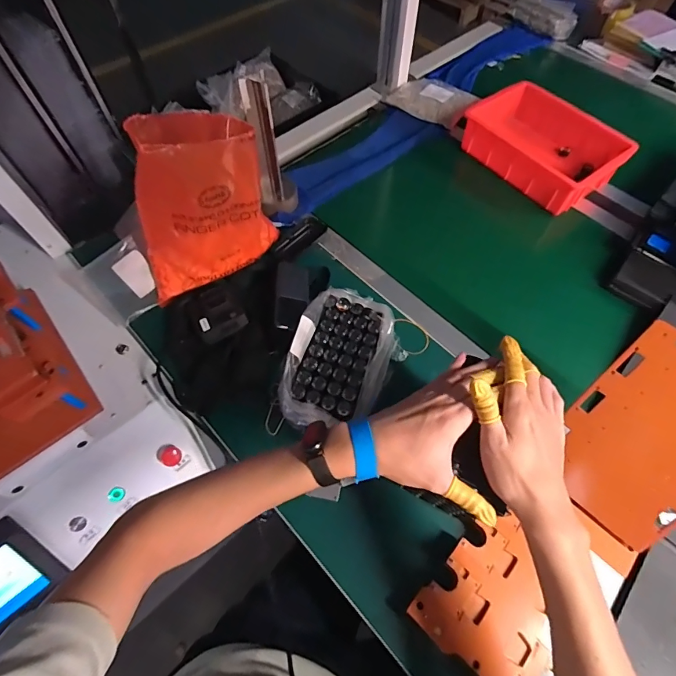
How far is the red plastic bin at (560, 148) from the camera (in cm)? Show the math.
Endpoints: (482, 100), (604, 185)
Real span ≈ 32.1 cm
Span in pixels = √((604 - 482)² + (185 - 100)²) = 149 px
Focal length ≈ 410 px
Distance = focal length · real span / span in pixels = 410 · 32.1 / 149 = 88.3 cm
